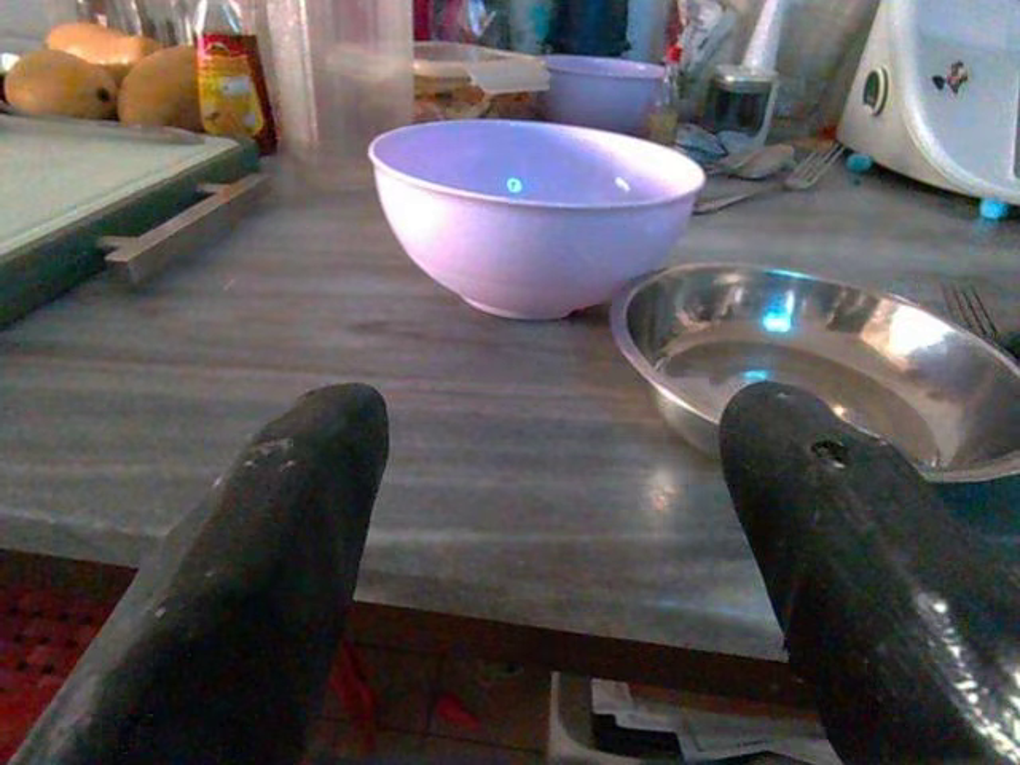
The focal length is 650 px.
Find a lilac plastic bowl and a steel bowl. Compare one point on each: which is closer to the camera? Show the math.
Lilac plastic bowl: at (533, 219), depth ≈ 22.2 cm
Steel bowl: at (706, 330), depth ≈ 25.6 cm
Compare the depths: 22.2 < 25.6
Closer to the camera: lilac plastic bowl
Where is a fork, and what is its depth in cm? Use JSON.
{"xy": [808, 171], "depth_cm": 53.3}
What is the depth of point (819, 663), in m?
0.070
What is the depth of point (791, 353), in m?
0.253
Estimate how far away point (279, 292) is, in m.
0.286
